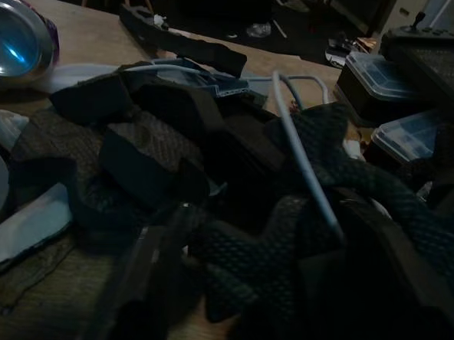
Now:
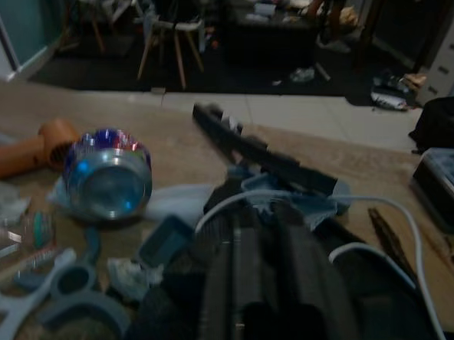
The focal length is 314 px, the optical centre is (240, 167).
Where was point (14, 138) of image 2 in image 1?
out of view
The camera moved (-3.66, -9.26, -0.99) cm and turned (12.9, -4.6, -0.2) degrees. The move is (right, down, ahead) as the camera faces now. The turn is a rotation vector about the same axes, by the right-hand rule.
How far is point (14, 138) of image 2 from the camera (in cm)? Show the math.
In image 1: out of view, so can't triangulate
Depth ≈ 35.9 cm
